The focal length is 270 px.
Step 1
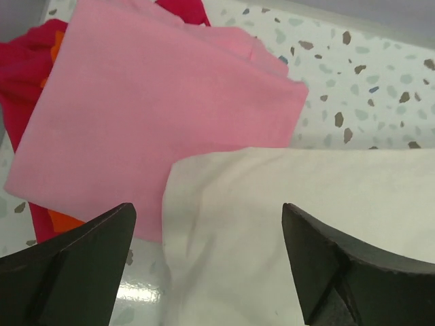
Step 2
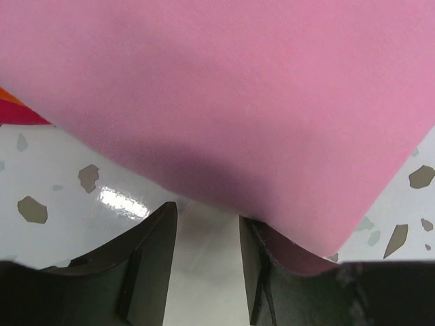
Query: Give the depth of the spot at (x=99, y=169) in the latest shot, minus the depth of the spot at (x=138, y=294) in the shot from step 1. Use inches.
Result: -4.9
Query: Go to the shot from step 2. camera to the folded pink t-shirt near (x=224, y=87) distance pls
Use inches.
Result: 3.5
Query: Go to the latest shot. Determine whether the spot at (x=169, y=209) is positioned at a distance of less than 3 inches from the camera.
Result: No.
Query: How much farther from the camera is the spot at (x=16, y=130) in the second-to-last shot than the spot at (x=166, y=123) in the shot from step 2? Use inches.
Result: 6.7
